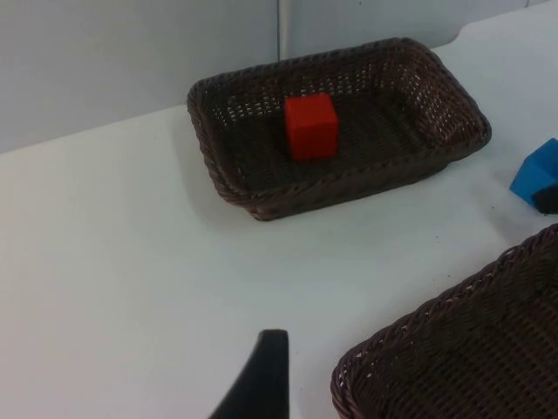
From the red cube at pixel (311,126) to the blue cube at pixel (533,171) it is 23.3 centimeters.
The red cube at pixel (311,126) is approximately 5.6 centimeters in width.
